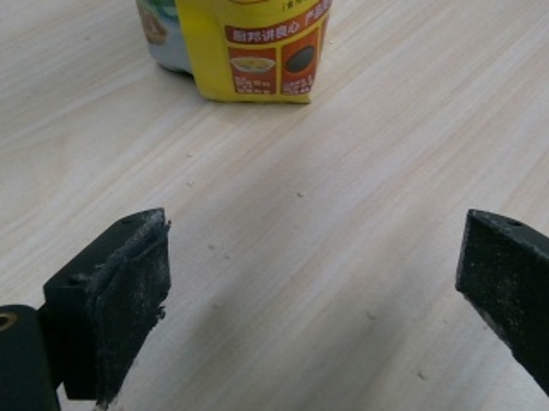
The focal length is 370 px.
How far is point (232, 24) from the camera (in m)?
0.113
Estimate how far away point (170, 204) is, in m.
0.139
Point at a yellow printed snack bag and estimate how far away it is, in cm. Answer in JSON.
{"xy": [244, 43], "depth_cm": 12.0}
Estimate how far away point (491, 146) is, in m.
0.153
